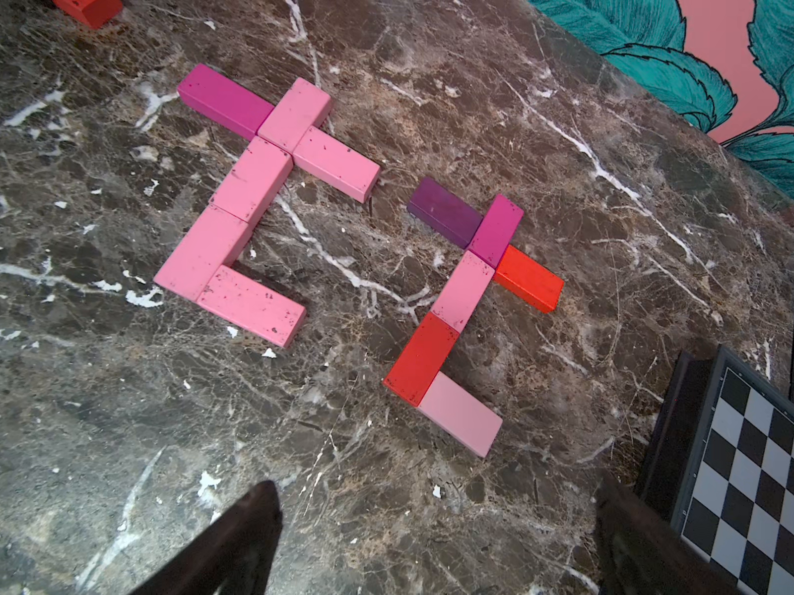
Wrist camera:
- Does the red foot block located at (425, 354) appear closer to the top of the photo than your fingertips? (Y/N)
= Y.
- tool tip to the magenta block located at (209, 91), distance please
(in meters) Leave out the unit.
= 0.303
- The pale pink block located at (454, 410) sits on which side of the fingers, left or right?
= right
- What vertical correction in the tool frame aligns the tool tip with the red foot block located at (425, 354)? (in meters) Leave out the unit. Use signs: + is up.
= -0.053
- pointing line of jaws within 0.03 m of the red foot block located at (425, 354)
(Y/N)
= N.
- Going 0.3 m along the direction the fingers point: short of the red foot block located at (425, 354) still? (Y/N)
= N.
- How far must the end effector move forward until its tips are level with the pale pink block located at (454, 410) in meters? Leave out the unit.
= 0.125
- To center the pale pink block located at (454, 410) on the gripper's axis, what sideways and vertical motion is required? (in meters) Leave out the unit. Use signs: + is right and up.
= [0.012, -0.085]
